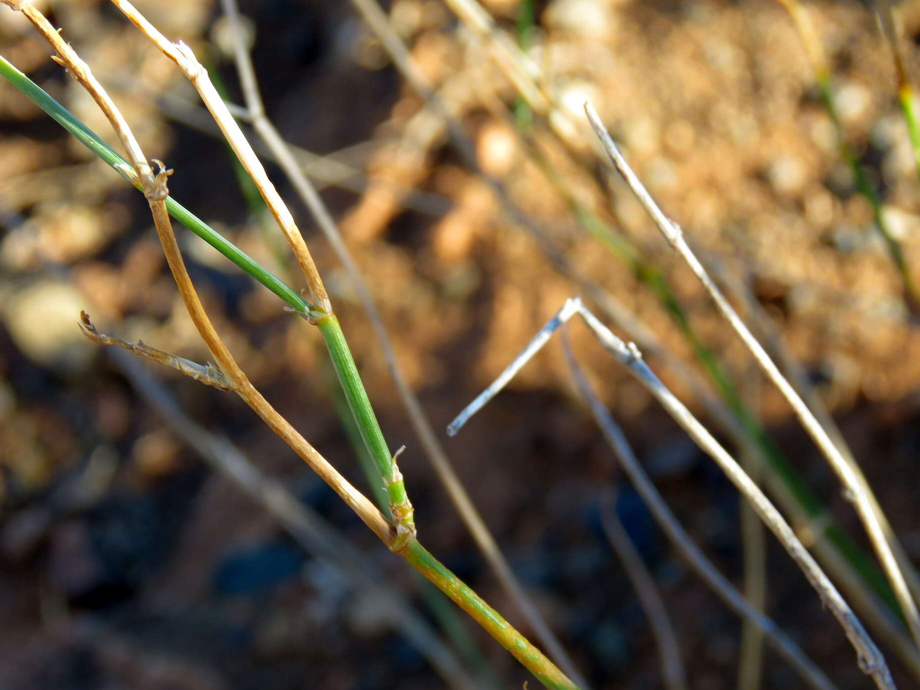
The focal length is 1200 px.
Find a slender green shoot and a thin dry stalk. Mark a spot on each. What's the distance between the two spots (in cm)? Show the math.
Slender green shoot: pixel (728, 390), depth: about 14.1 cm
Thin dry stalk: pixel (701, 559), depth: about 12.5 cm
Gap in the image plane: about 1.9 cm
Depth gap = 14.1 - 12.5 = 1.6 cm
Total distance = sqrt(gap in the image plane^2 + depth gap^2) = sqrt(1.9^2 + 1.6^2) = 2.5 cm
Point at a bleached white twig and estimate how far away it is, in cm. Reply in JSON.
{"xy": [767, 516], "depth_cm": 10.1}
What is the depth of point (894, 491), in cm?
20.1
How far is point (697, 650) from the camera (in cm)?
20.5
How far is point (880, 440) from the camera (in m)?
0.209
